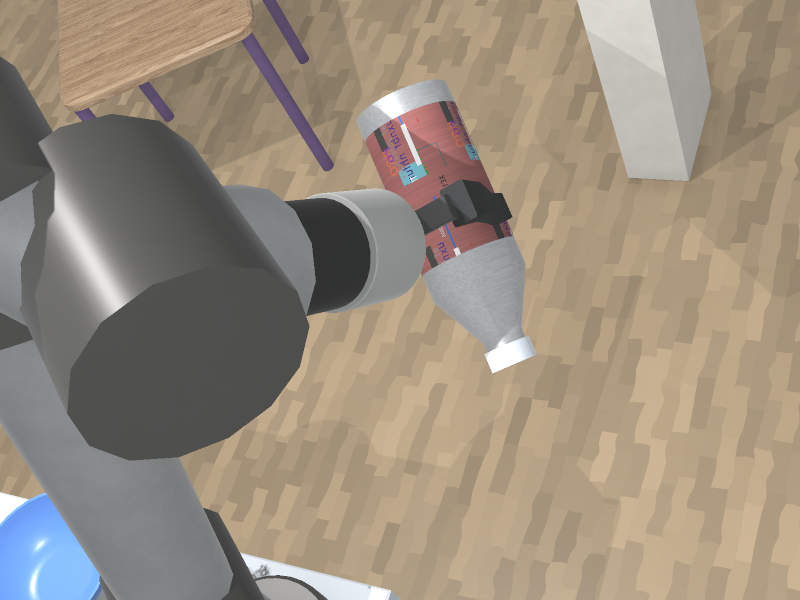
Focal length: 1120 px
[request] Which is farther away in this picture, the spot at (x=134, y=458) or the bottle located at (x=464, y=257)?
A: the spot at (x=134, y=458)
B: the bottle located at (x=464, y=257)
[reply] B: the bottle located at (x=464, y=257)
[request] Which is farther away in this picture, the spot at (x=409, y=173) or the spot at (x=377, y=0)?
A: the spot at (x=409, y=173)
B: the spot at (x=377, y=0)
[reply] B: the spot at (x=377, y=0)
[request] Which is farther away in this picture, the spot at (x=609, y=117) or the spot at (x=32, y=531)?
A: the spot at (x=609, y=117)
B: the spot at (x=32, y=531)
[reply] A: the spot at (x=609, y=117)
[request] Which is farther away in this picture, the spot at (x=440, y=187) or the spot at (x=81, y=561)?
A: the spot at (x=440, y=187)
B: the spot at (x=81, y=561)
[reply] B: the spot at (x=81, y=561)
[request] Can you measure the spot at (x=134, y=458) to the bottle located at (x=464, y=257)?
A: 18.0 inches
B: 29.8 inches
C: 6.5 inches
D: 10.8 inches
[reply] D: 10.8 inches
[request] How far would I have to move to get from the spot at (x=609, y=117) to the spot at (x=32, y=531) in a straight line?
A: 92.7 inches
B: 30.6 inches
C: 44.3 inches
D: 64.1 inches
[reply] D: 64.1 inches
